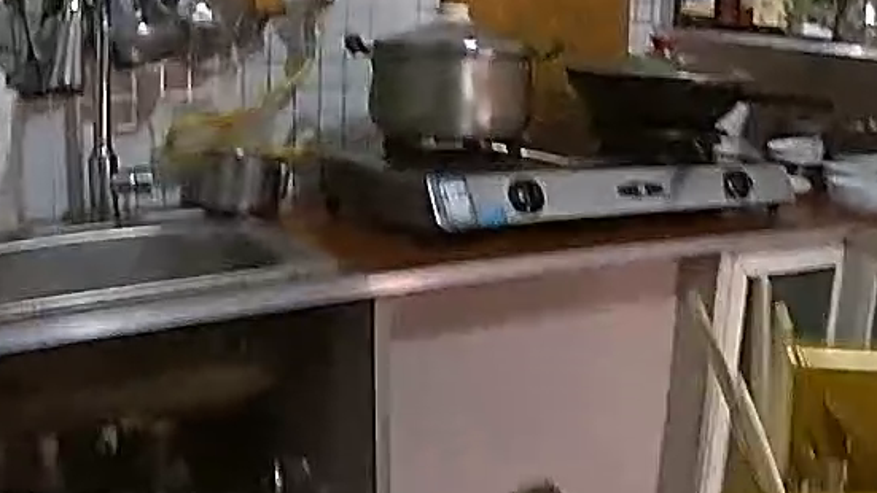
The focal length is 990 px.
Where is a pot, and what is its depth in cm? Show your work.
Pixel: (449, 86)
Edge pixels: (370, 76), (533, 71)
Size in pixels = sqrt((533 - 370)**2 + (76 - 71)**2) = 163 px
Actual size ~ 23.3 cm
Distance = focal length * actual size / size in pixels = 990 * 23.3 / 163 = 141.5 cm
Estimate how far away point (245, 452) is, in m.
1.485
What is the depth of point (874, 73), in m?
2.076
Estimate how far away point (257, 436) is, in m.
1.479
